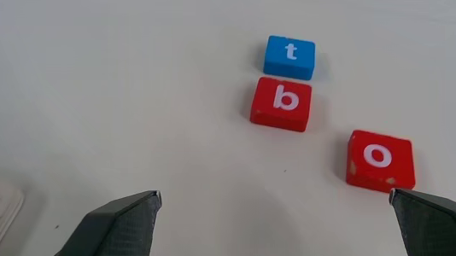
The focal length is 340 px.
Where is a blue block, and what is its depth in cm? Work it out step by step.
Pixel: (290, 58)
Edges: (266, 54), (314, 61)
Size in pixels = sqrt((314 - 266)^2 + (61 - 54)^2) = 49 px
True size: about 3.0 cm
Distance from the camera = focal length * true size / size in pixels = 340 * 3.0 / 49 = 20.8 cm
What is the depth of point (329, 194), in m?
0.164
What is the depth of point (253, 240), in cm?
14.6
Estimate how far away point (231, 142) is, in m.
0.177
